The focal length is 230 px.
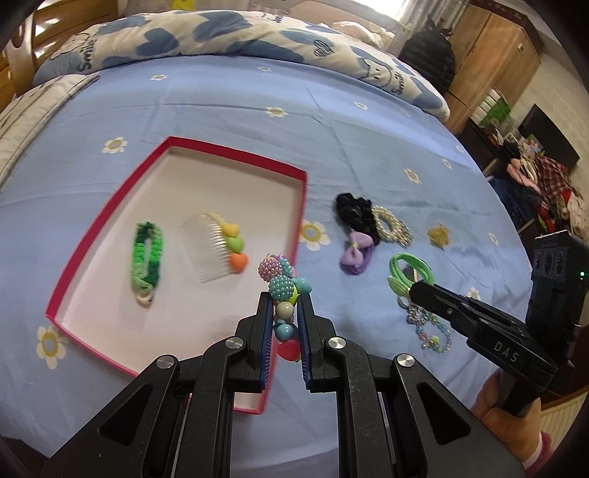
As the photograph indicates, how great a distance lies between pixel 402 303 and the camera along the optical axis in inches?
10.00

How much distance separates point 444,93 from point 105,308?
272.9 centimetres

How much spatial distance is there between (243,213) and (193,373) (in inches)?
8.52

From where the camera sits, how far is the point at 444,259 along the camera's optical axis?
0.327 meters

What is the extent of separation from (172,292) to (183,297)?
1.2cm

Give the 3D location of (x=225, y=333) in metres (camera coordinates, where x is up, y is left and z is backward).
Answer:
(-0.082, 0.052, -0.187)

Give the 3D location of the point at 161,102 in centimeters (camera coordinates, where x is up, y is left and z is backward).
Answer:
(29.1, 25.5, -35.4)

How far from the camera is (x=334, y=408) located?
16.7 cm

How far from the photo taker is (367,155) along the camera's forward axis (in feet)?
1.389

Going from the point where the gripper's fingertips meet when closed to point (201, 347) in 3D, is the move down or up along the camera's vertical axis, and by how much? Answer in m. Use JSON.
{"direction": "down", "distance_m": 0.057}

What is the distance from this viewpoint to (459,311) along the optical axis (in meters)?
0.125

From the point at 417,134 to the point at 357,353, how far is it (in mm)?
826

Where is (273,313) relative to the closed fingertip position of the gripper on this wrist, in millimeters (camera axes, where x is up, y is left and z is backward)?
(-2, 5, 19)

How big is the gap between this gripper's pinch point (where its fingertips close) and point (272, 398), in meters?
0.106

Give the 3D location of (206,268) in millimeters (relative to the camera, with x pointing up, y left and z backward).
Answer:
(-27, 77, -216)

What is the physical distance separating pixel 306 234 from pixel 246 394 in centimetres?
18.9

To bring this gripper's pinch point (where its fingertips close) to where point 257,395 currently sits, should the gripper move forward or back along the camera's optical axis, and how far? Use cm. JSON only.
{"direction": "forward", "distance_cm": 3.0}

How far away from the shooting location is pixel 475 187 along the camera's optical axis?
1.894ft

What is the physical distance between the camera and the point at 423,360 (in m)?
0.212

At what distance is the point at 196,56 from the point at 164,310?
2.646 feet

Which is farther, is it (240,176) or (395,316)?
(240,176)

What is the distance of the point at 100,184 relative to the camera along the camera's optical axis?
0.750 feet

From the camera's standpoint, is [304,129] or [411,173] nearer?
[304,129]

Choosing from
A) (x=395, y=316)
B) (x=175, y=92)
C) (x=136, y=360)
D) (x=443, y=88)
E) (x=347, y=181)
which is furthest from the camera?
(x=443, y=88)

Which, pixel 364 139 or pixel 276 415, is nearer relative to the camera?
pixel 276 415

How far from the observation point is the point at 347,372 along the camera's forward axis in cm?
6.3

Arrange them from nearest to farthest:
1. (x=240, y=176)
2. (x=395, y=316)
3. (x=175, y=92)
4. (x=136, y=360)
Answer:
(x=136, y=360), (x=395, y=316), (x=240, y=176), (x=175, y=92)
